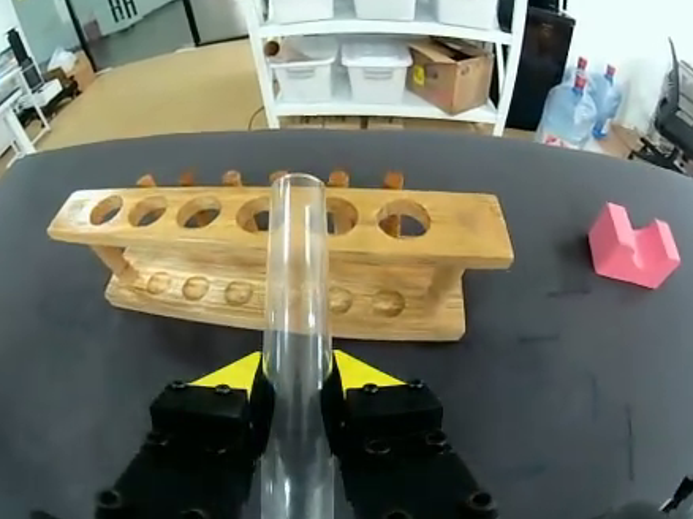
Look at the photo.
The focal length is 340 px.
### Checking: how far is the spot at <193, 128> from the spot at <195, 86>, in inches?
That's roughly 26.3 in.

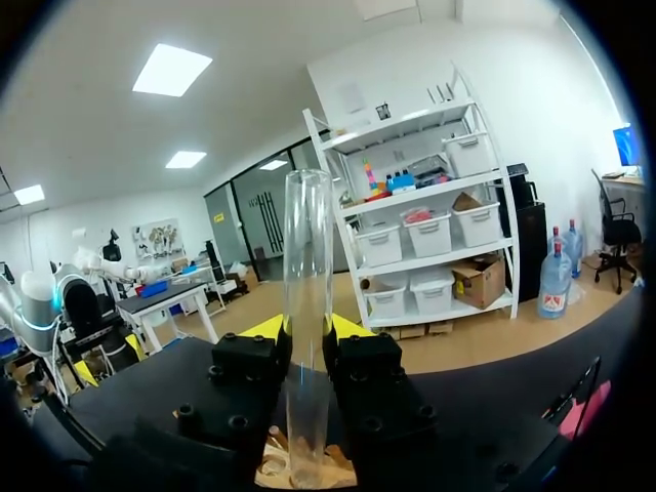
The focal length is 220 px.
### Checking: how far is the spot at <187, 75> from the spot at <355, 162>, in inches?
That's roughly 68.8 in.

